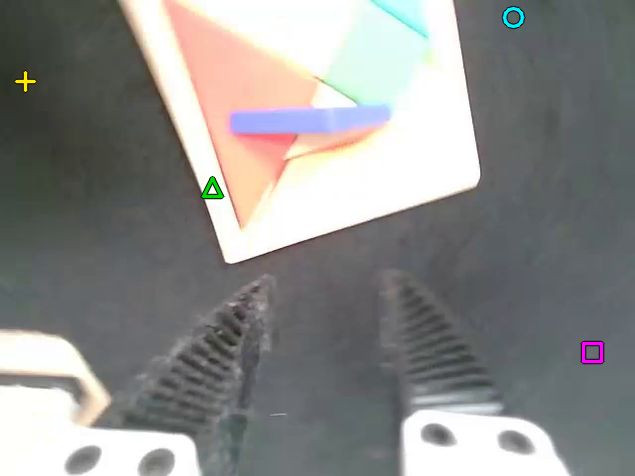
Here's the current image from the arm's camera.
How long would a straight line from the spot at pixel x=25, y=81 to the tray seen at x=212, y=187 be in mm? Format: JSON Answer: {"result_mm": 77}
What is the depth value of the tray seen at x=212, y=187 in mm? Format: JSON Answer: {"result_mm": 188}
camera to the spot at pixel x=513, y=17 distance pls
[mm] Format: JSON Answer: {"result_mm": 200}
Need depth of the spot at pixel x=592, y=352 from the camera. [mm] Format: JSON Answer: {"result_mm": 261}
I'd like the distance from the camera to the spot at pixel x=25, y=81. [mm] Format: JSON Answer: {"result_mm": 166}
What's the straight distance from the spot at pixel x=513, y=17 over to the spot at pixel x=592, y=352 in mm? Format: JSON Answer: {"result_mm": 191}
